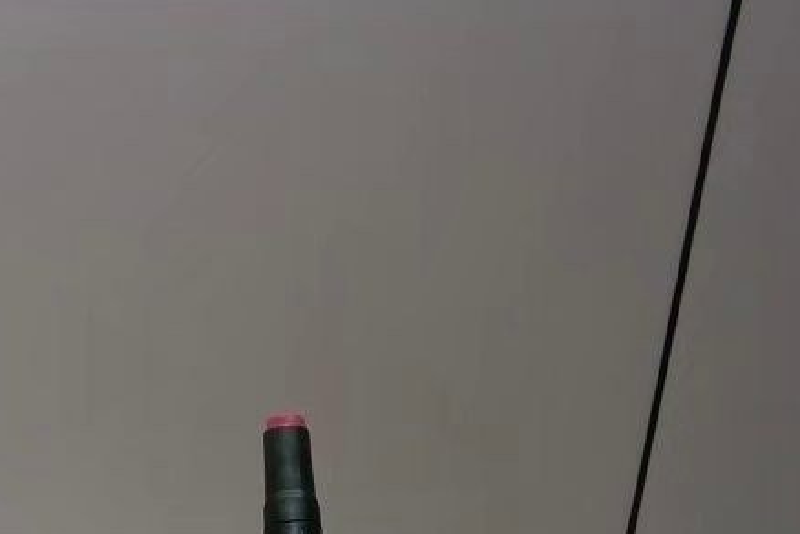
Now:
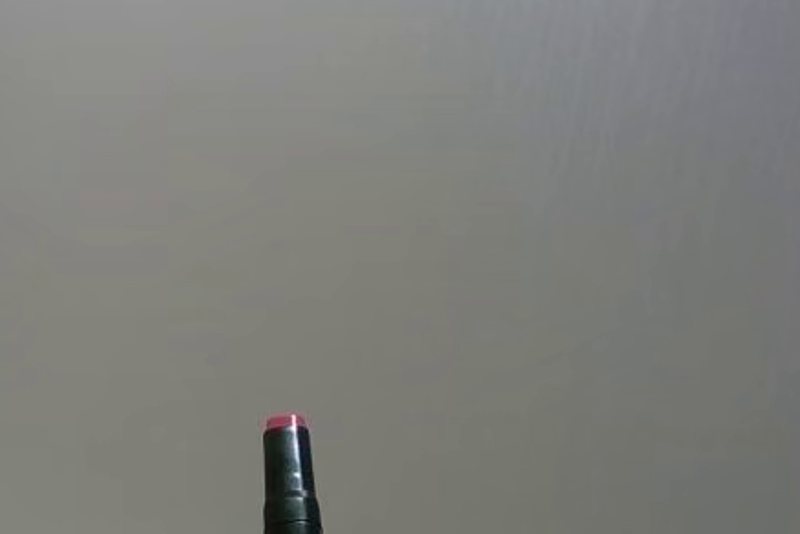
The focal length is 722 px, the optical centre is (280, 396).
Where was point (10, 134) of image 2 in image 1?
out of view
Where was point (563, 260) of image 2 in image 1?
[204, 117]
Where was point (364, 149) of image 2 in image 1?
[12, 21]
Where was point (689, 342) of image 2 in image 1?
[310, 178]
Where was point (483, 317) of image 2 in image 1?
[150, 176]
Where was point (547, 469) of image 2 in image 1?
[224, 298]
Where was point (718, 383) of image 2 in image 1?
[335, 209]
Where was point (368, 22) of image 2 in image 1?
out of view
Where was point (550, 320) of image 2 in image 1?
[204, 172]
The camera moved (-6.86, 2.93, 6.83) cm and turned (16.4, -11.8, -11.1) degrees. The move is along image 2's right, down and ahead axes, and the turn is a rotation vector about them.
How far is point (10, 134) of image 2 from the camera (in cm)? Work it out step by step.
Same point in image 1: out of view, so can't triangulate
Depth ≈ 45.4 cm
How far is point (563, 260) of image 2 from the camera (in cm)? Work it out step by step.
Same point in image 1: (204, 117)
Lens distortion: small
Corrected for the turn = (204, 117) rotated by (-16.4, 11.8, 11.1) degrees = (386, 340)
Disparity in x = 386 - 563 = -177 px
Pixels from centre = 386 - 280 = 106 px
Depth = (focal length · move right - pixels from centre · move ahead) / disparity = (722 · (-6.86) - 106 · 6.83) / (-177) = (-4952.92 - 723.98) / (-177) = -5676.9 / (-177) = 32.1 cm
